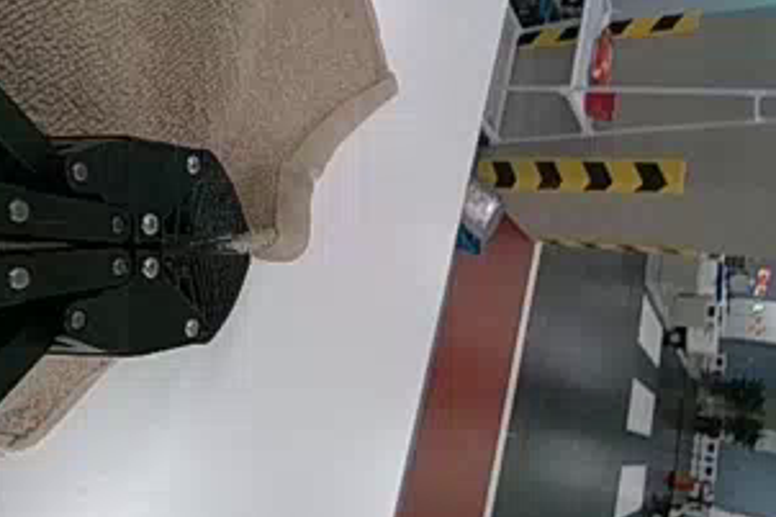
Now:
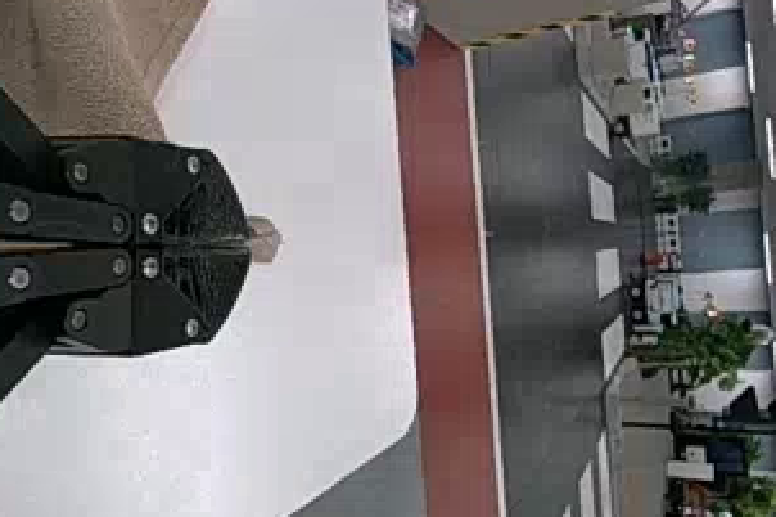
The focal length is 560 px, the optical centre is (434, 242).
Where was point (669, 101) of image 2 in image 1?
[732, 321]
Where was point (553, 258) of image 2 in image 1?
[574, 468]
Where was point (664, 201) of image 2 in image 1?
[706, 422]
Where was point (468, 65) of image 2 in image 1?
[536, 256]
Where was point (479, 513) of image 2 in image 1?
out of view
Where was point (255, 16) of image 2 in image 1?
[218, 438]
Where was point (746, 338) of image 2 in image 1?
out of view
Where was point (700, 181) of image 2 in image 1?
[750, 412]
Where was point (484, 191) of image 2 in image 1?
[518, 386]
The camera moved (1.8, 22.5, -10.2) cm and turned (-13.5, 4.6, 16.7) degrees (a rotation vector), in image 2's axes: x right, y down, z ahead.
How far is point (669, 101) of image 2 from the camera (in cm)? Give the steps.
In image 1: (732, 321)
Lens distortion: small
With the camera's turn undone = (732, 321) rotated by (13.5, -4.6, -16.7) degrees = (671, 109)
Parallax in y = 109 - 101 = 8 px, too small to triangulate
Depth: about 1349.5 cm
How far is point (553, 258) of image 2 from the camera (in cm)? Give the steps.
In image 1: (574, 468)
Lens distortion: small
With the camera's turn undone = (574, 468) rotated by (13.5, -4.6, -16.7) degrees = (557, 286)
Parallax in y = 286 - 258 = 28 px
Pixels from centre = 286 - 242 = 44 px
Depth = (focal length * move down - pixels from centre * move ahead) / parallax = (560 * 22.5 - 44 * (-10.2)) / 28 = (12600 - (-448.8)) / 28 = 13048.8 / 28 = 466.0 cm
